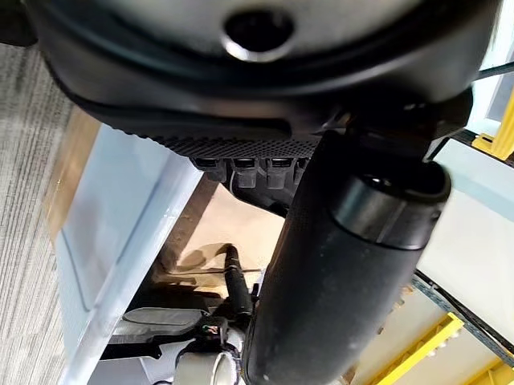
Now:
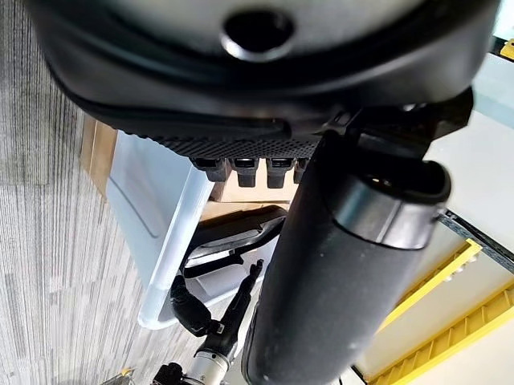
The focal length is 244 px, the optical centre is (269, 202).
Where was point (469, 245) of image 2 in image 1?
[451, 319]
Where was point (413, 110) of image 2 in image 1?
on the gripper
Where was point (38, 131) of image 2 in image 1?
[0, 171]
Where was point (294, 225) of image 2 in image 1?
on the gripper
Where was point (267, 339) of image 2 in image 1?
on the gripper
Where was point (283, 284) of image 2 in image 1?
on the gripper
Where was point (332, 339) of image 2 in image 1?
on the gripper
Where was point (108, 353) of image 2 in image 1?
out of view
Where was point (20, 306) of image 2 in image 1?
out of view
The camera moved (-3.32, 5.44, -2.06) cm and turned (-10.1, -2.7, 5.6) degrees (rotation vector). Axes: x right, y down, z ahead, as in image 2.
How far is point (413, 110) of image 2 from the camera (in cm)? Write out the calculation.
Match in image 1: it moves with the camera, so can't triangulate
Estimated depth ≈ 5.1 cm
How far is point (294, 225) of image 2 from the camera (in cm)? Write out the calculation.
Match in image 1: it moves with the camera, so can't triangulate
Estimated depth ≈ 6.3 cm
